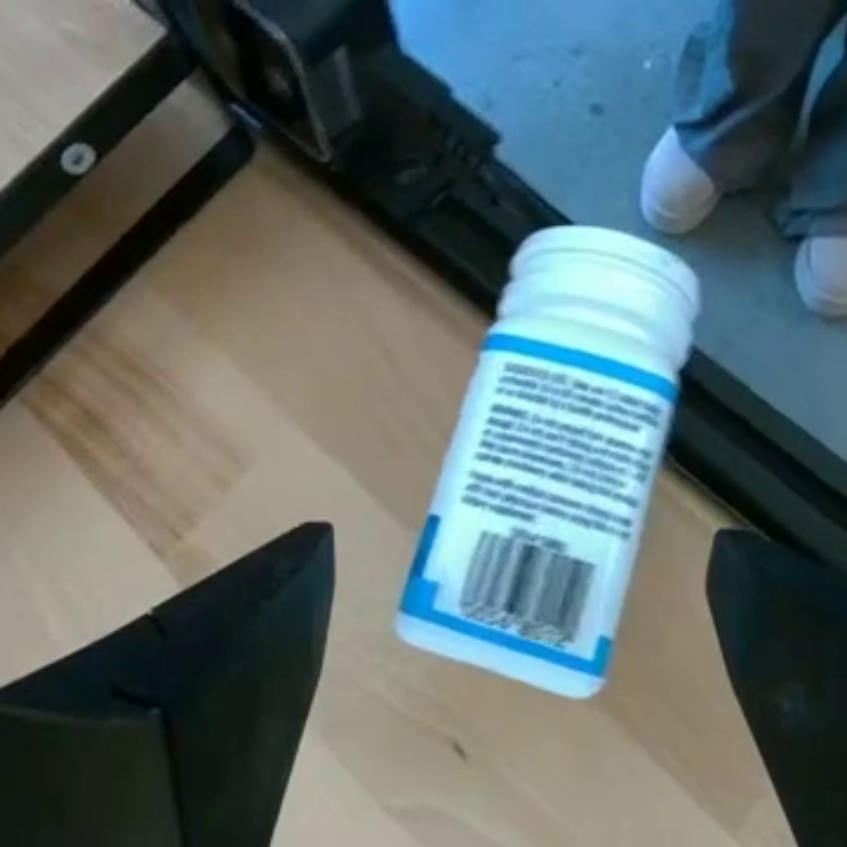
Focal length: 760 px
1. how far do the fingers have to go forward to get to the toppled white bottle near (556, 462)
32 mm
